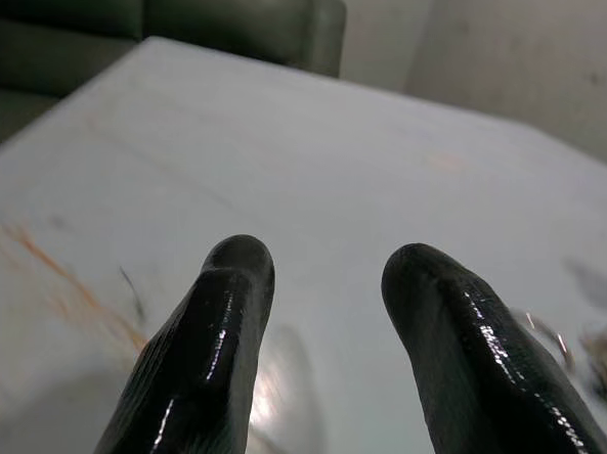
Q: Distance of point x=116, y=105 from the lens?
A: 40.4 centimeters
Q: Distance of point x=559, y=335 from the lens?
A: 23.5 centimeters
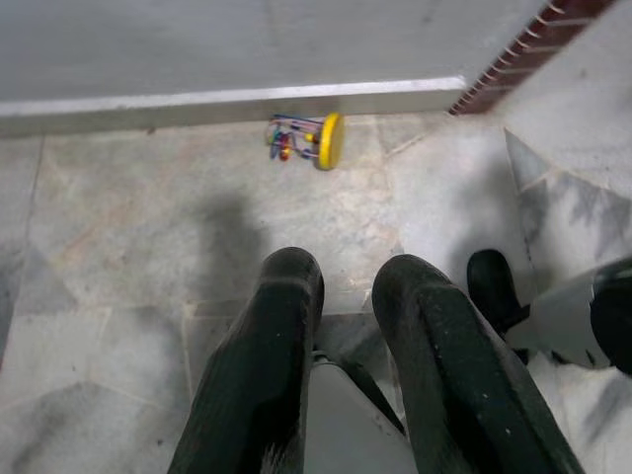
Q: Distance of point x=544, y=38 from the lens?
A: 43.2 centimeters
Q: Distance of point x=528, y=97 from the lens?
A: 68.9 centimeters
